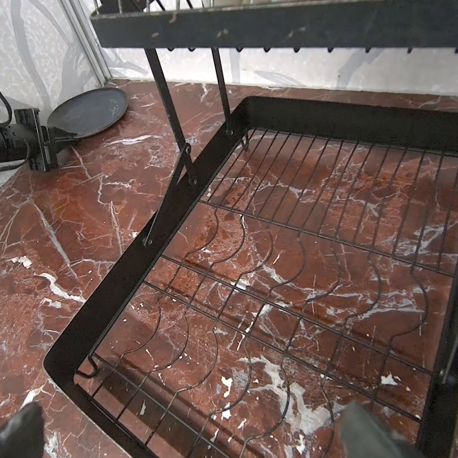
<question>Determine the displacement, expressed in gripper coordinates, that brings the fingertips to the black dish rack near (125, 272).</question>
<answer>left 0.074 metres, then down 0.083 metres, then forward 0.218 metres</answer>
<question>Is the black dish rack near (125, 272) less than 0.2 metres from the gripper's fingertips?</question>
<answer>nope</answer>
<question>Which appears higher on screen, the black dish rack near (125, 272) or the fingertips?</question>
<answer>the black dish rack near (125, 272)</answer>
